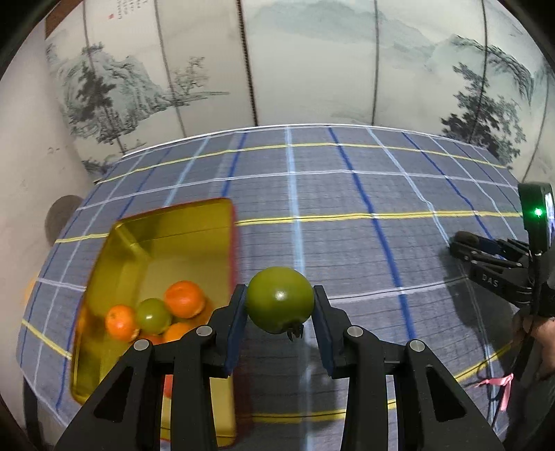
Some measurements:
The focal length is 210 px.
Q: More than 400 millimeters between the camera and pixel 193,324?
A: no
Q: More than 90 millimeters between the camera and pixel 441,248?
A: yes
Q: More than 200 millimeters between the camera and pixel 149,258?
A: yes
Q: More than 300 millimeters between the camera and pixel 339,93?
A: yes
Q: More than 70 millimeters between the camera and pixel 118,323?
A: yes
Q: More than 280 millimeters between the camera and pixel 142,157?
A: yes
